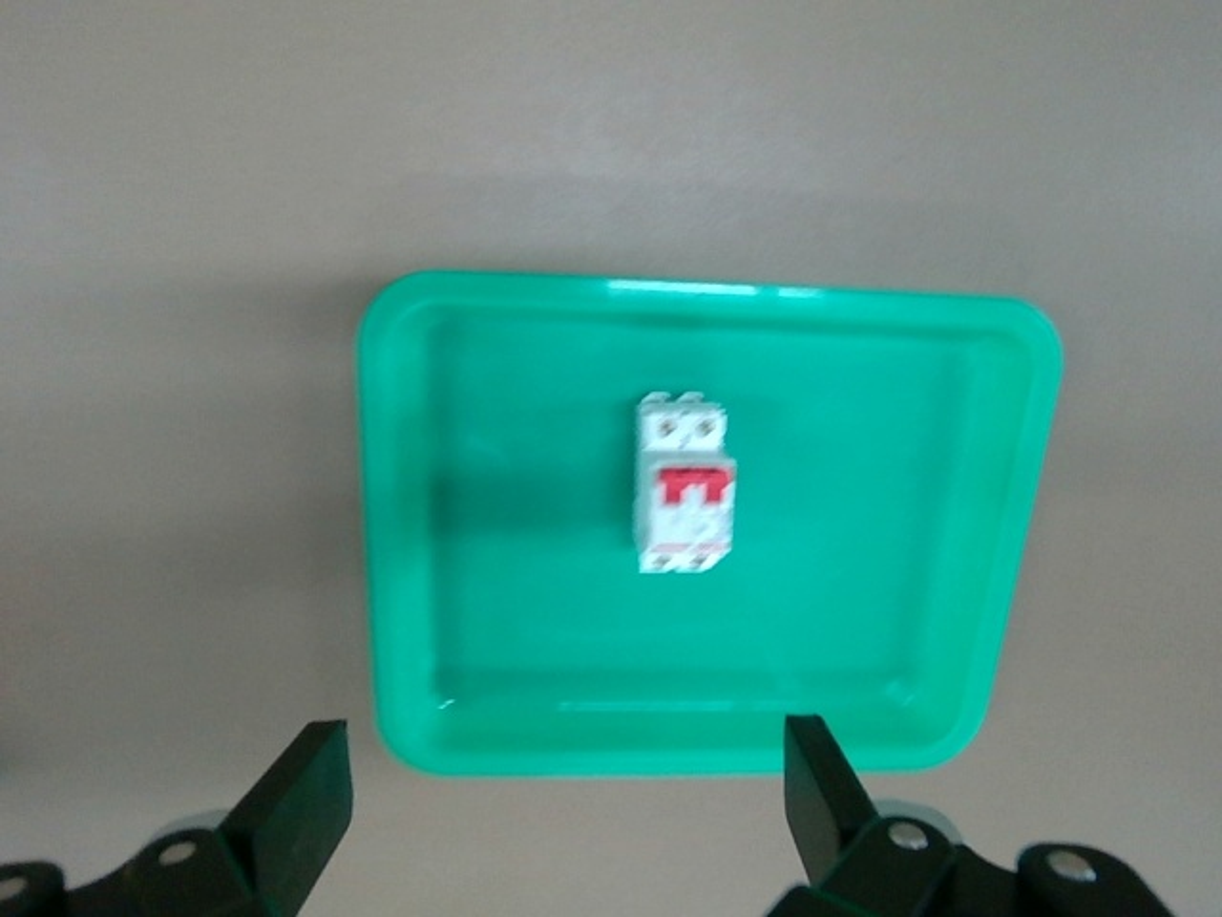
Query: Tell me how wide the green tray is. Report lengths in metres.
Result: 0.330
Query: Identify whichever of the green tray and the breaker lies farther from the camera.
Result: green tray
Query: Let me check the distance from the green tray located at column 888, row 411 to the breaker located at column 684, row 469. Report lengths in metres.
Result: 0.137
